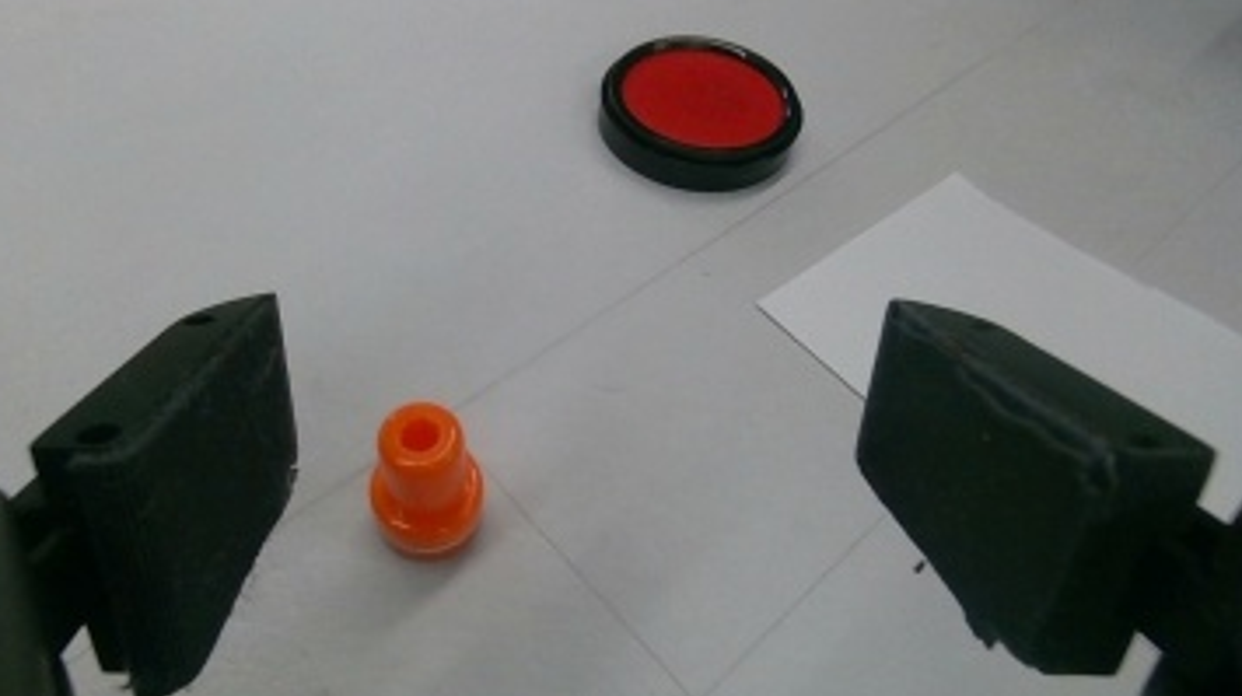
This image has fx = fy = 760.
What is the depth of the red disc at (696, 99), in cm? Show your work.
True span ≈ 5.4 cm
Edge pixels: (624, 99), (781, 99)
Span in pixels = 781 - 624 = 157 px
Depth = focal length × true span / span in pixels = 760 × 5.4 / 157 = 26.1 cm
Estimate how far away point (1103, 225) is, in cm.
25.1
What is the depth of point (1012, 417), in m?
0.078
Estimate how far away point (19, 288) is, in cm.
21.2
